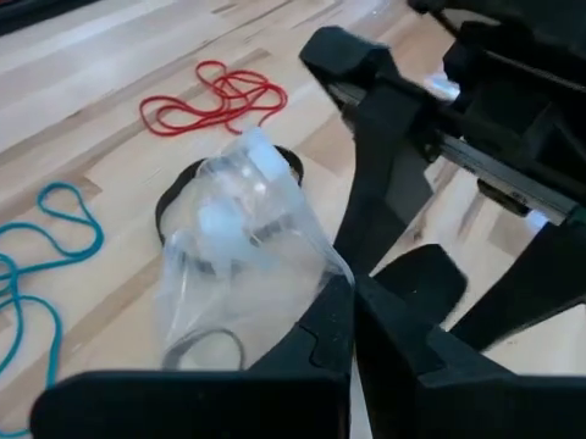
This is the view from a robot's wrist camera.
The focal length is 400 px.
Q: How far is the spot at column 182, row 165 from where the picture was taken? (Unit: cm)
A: 33.2cm.
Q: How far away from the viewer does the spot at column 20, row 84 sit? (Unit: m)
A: Roughly 0.364m from the viewpoint.
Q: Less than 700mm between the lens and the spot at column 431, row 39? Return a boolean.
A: true
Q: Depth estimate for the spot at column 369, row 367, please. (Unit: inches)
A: Roughly 2.9in from the viewpoint.
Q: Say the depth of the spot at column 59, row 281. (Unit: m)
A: Somewhere near 0.260m.
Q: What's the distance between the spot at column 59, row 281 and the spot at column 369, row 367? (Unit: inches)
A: It's about 9.8in.
